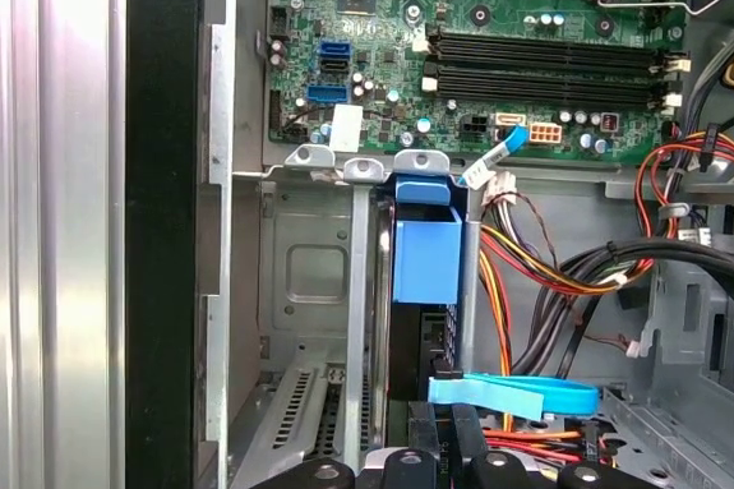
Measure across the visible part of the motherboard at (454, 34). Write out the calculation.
Physical span ≈ 24.3 cm
Edge pixels: (268, 26), (682, 44)
Span in the image = √((682 - 268)² + (44 - 26)²) = 414 px
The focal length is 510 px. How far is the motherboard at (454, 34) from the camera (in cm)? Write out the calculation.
Distance = focal length × physical span / span in the image = 510 × 24.3 / 414 = 29.9 cm
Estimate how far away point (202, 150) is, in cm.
13.9
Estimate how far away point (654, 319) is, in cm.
26.9
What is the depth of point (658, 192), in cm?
29.0
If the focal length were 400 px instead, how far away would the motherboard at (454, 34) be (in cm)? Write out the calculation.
Distance = focal length × physical span / span in the image = 400 × 24.3 / 414 = 23.5 cm
